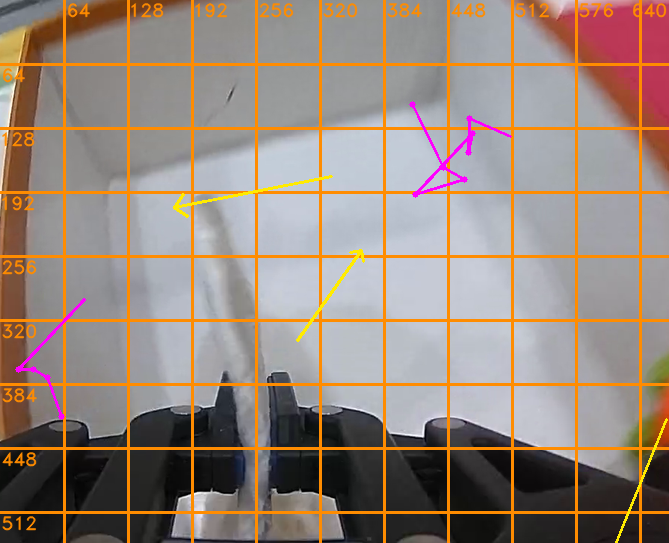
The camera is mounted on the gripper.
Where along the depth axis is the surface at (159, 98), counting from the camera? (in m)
0.260 m.
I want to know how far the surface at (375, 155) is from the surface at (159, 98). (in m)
0.116 m.
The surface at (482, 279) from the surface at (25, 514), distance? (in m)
0.216 m.
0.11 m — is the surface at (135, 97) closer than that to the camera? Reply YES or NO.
NO.
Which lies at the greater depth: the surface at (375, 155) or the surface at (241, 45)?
The surface at (375, 155).
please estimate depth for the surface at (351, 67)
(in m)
0.280 m.
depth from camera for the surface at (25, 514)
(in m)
0.061 m.
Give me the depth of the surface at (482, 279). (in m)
0.247 m.
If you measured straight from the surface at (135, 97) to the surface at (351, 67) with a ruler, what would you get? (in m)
0.112 m.
